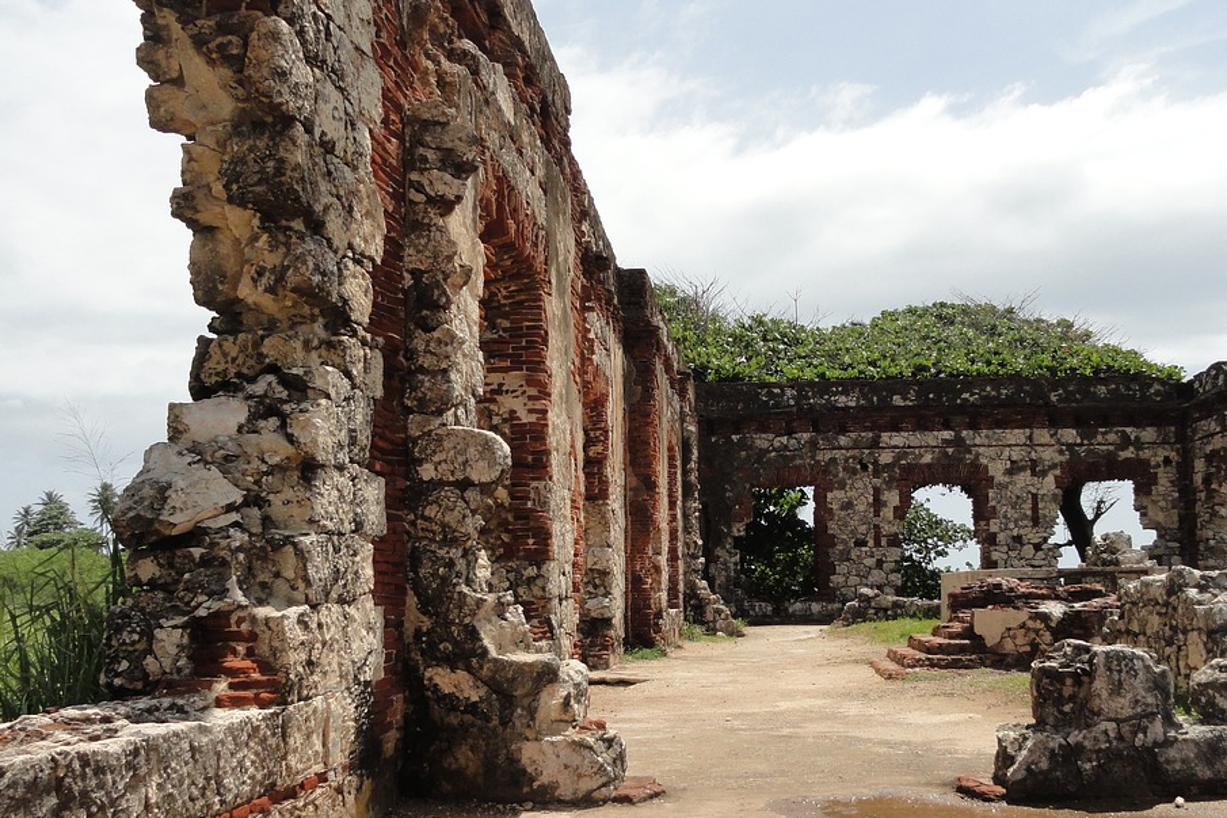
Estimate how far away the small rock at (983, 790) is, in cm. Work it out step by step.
Opposite edges: (955, 784), (1005, 794)
Physical size ~ 24.8 cm
Apparent size = sqrt((1005 - 955)**2 + (794 - 784)**2) = 51 px
Focal length ~ 1180 px
Distance from the camera = focal length * physical size / apparent size = 1180 * 24.8 / 51 = 573.8 cm
